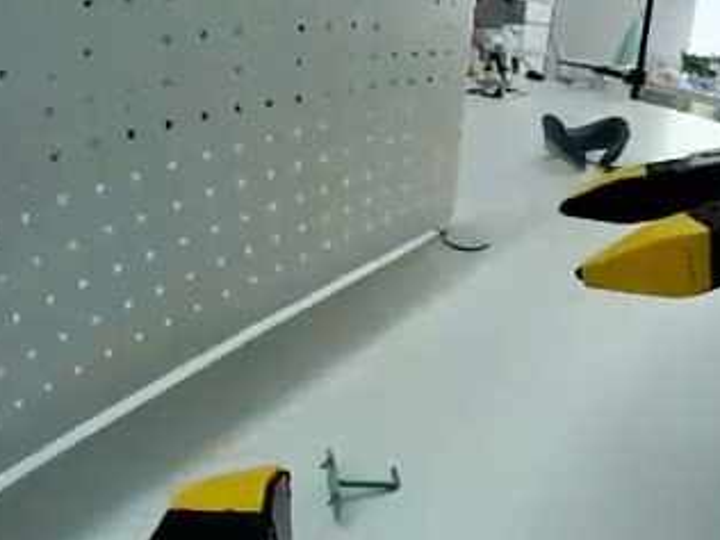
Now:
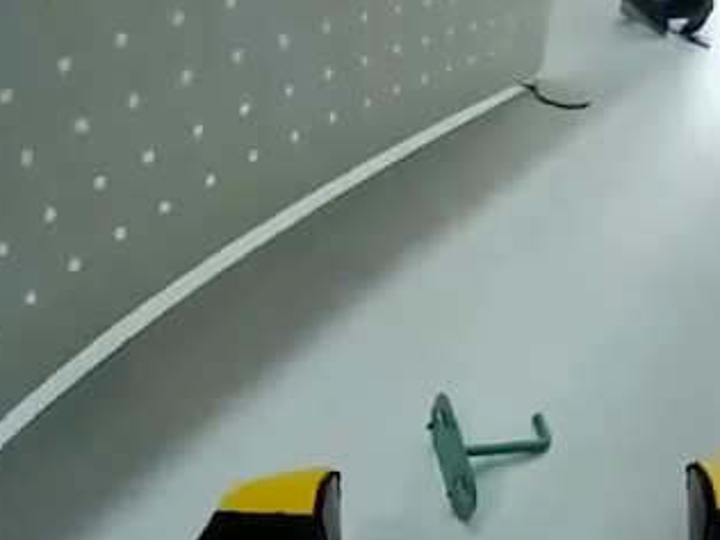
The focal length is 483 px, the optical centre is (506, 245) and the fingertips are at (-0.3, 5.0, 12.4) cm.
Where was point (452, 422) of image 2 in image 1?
[332, 464]
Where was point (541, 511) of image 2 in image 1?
[388, 524]
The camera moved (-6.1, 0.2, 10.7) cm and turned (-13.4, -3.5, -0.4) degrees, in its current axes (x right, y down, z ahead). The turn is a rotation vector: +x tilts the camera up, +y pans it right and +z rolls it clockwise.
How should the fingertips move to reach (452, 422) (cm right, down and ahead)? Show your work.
In image 1: (332, 464)
Lens distortion: too large to triangulate
Depth by eye: about 15.2 cm
Right of the camera: about -1.8 cm
Down from the camera: about 5.9 cm
Offset = (right, down, depth) - fingertips = (-1.8, 5.9, 15.2) - (-0.3, 5.0, 12.4) = (-1.5, 0.9, 2.8) cm
Between the fingers? no
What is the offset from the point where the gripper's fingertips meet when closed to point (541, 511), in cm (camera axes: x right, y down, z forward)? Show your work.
In image 1: (388, 524)
Lens distortion: too large to triangulate
Depth by eye: about 14.7 cm
Right of the camera: about 1.2 cm
Down from the camera: about 9.1 cm
Offset = (right, down, depth) - fingertips = (1.2, 9.1, 14.7) - (-0.3, 5.0, 12.4) = (1.5, 4.1, 2.3) cm
Between the fingers? no
